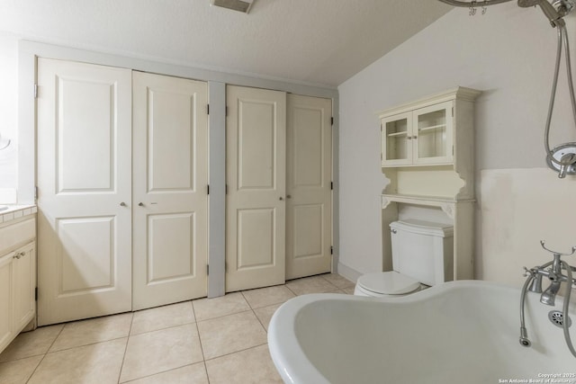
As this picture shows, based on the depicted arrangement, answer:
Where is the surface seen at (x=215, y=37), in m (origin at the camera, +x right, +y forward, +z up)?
(-0.55, 1.96, 1.17)

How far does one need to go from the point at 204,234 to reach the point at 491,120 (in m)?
2.35

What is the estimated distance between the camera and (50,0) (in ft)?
5.11

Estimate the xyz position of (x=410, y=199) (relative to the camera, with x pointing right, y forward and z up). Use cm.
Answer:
(87, 185, -5)

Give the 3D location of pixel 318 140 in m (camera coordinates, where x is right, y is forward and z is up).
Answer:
(0.34, 2.93, 0.58)

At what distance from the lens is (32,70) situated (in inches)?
75.8

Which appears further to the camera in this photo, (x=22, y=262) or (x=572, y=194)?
(x=22, y=262)

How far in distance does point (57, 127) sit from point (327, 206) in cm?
253

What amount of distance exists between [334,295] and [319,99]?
231cm

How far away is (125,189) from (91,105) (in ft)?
2.32

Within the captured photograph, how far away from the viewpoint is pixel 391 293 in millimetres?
1570

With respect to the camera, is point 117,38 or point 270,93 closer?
point 117,38

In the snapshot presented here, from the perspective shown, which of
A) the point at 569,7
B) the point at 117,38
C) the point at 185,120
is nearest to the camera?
the point at 569,7

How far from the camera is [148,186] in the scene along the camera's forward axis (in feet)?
7.46

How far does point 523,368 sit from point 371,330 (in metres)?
0.71

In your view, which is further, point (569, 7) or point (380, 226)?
point (380, 226)

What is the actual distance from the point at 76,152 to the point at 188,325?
162 centimetres

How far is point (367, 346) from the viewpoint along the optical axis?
116cm

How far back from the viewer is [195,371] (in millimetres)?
1532

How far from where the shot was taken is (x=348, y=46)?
2.12 metres

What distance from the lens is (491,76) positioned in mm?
1534

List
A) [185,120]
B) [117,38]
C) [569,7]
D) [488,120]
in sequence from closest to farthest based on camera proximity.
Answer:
[569,7] → [488,120] → [117,38] → [185,120]

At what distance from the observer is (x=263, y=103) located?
263 cm
